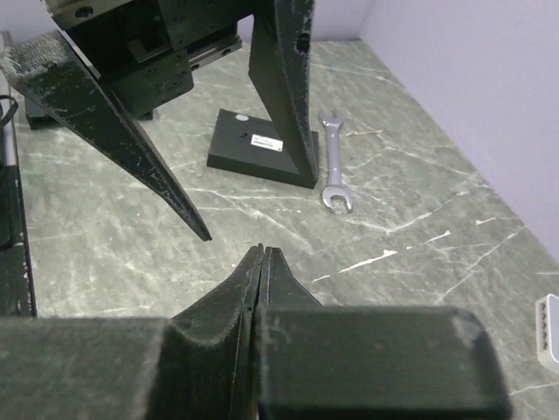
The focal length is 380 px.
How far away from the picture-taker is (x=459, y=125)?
0.710 metres

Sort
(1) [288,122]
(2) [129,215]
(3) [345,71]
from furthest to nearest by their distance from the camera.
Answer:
(3) [345,71]
(2) [129,215]
(1) [288,122]

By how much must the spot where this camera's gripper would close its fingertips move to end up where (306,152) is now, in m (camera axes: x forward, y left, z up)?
(0.048, -0.019, 0.048)

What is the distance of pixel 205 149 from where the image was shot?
554 millimetres

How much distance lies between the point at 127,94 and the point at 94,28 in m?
0.035

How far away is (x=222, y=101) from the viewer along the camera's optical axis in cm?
62.6

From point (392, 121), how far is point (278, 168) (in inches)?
11.94

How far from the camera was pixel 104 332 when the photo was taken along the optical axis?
3.3 cm

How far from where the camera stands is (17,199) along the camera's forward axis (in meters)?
0.433

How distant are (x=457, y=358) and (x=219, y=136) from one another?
1.751 feet

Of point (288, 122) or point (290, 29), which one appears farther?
point (288, 122)

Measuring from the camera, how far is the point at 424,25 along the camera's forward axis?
2.430 ft

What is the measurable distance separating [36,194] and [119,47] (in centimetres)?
36.6

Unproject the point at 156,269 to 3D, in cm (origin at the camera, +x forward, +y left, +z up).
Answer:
(42.9, 13.9, -6.6)

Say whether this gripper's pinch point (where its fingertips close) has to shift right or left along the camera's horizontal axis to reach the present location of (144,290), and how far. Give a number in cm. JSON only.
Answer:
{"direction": "left", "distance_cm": 14.1}

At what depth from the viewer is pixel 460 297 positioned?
511 mm

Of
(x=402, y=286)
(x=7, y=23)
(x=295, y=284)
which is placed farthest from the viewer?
(x=7, y=23)

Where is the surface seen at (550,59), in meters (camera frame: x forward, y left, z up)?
(0.558, -0.406, 0.226)

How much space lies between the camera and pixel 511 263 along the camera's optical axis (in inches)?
22.48

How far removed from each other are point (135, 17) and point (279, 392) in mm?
165

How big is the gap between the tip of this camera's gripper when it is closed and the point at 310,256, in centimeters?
34.6

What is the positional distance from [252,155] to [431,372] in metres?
0.516

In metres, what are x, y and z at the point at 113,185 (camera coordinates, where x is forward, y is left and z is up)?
(0.479, 0.211, 0.031)

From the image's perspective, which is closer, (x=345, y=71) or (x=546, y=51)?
(x=546, y=51)

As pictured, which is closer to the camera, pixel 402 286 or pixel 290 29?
pixel 290 29

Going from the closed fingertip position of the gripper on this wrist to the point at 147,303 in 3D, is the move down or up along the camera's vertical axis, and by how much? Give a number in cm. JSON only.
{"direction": "down", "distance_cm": 8.1}

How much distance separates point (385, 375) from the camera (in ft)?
0.099
